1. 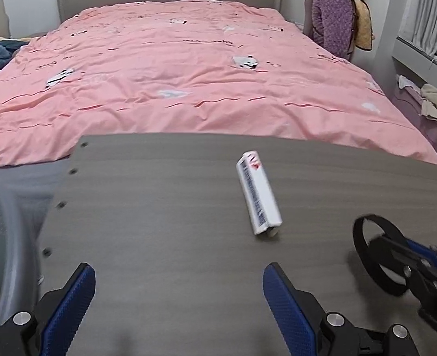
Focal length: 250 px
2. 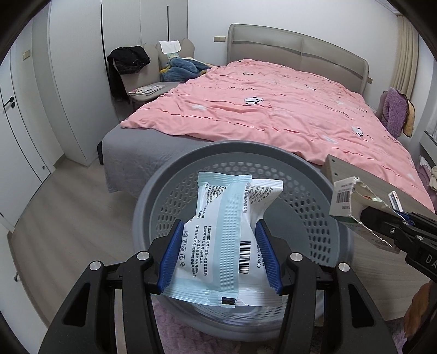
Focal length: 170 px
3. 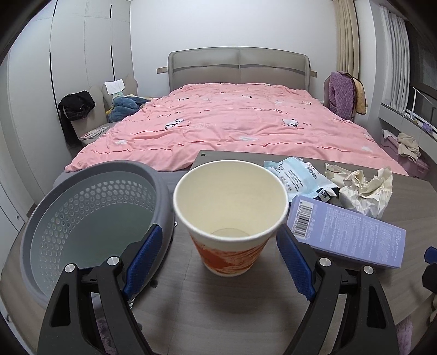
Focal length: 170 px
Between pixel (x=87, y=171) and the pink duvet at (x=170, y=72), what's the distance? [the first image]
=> 48 cm.
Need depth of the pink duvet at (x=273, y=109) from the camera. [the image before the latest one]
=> 65 cm.
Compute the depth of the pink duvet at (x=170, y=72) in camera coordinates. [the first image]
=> 62 cm.
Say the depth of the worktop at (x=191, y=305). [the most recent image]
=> 11 cm.
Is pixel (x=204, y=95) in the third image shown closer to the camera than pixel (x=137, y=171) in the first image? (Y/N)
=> N.
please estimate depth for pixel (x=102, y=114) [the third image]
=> 124 cm.
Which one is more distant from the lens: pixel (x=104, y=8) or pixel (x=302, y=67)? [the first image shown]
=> Pixel (x=104, y=8).
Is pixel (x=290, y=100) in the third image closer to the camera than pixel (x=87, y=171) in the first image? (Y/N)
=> N.
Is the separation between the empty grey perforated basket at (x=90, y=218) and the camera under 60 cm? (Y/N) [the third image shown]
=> Y.
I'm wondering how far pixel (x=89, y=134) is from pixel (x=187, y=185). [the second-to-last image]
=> 142 cm.
